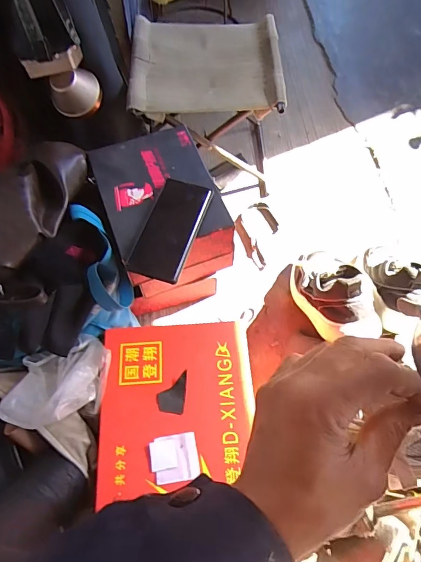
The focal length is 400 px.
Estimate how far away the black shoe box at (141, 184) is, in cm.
65.7
